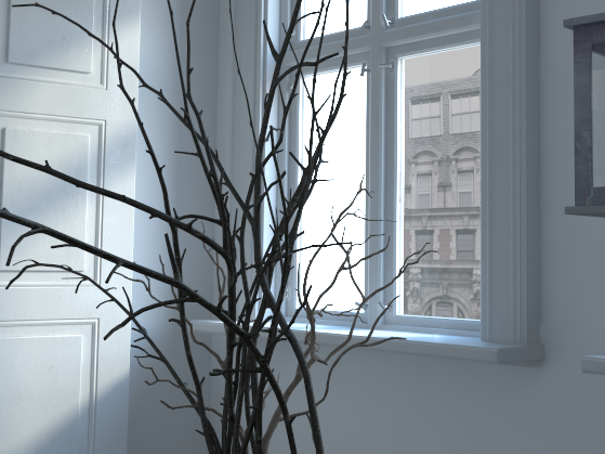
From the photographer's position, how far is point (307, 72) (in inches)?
146

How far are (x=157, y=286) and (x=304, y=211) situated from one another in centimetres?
66

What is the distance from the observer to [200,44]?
4000 mm

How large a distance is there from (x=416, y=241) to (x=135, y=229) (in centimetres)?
115

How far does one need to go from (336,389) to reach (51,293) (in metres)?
1.06

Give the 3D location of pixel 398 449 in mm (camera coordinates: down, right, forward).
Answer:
(737, 322, 3231)

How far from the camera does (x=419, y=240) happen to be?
330 cm

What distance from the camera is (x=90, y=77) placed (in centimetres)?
351

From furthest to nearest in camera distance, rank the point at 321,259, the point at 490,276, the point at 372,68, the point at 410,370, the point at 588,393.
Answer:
the point at 321,259 → the point at 372,68 → the point at 410,370 → the point at 490,276 → the point at 588,393

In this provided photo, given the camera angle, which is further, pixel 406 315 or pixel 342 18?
pixel 342 18

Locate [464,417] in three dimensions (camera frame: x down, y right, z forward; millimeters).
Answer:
(596, 510, 3031)

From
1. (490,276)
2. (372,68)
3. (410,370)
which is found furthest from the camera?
(372,68)

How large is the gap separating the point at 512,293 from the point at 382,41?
1074 millimetres

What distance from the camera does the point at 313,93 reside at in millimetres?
1027

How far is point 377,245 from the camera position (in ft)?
11.1

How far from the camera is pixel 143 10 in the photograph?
3.81 meters

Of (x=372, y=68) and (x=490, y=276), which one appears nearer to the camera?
(x=490, y=276)

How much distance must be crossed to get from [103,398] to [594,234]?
1.84 meters

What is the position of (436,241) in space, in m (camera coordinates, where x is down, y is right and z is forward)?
(0.05, 0.45, 3.24)

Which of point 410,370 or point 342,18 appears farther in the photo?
point 342,18

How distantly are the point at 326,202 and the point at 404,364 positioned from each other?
0.74 m

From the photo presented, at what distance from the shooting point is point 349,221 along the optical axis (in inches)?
140

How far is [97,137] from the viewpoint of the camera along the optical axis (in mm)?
3518
